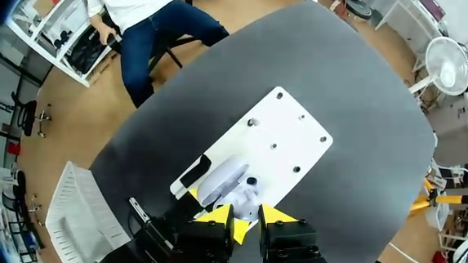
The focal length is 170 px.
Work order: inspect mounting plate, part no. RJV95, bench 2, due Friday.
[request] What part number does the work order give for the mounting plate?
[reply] RJV95
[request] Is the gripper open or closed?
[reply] The gripper looks open, with a gap between its two jaws.
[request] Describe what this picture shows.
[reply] A wide-angle view from above a dark grey table shows a gripper with yellow-tipped jaws near a white plate with holes, with a seated person, a white fan and shelves in the room around it.
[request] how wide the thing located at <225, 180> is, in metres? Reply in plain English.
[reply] The breadth of the thing located at <225, 180> is about 0.021 m.
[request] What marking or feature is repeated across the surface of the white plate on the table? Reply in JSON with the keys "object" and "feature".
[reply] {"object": "white plate", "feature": "small round dark holes or spots"}
